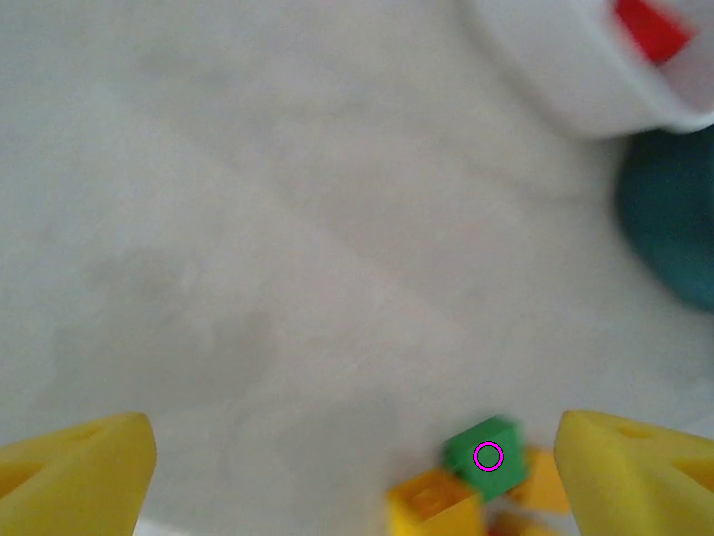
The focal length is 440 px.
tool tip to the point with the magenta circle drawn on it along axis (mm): 88
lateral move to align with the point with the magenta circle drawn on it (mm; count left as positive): -69
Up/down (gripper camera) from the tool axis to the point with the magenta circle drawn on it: down
